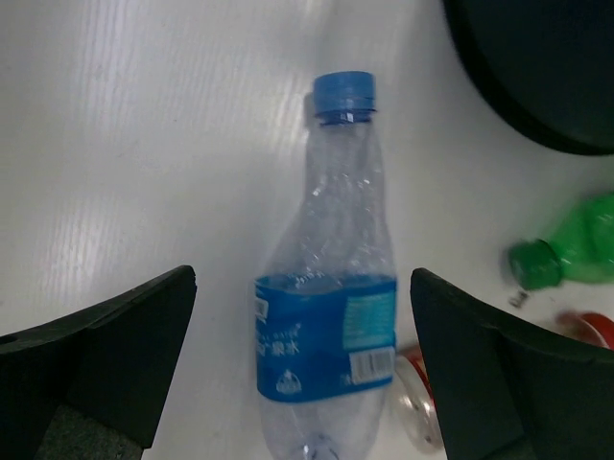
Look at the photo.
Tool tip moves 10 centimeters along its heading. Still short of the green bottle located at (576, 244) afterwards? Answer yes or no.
No.
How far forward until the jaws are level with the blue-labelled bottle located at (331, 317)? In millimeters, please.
That'd be 13 millimeters.
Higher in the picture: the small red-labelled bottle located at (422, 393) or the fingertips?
In the picture, the fingertips appear higher than the small red-labelled bottle located at (422, 393).
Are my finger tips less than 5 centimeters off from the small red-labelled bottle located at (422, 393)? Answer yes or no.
No.
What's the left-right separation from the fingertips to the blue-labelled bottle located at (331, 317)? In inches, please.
Best guess: 0.6 inches right.
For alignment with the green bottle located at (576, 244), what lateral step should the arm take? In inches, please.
From here, 6.5 inches right.
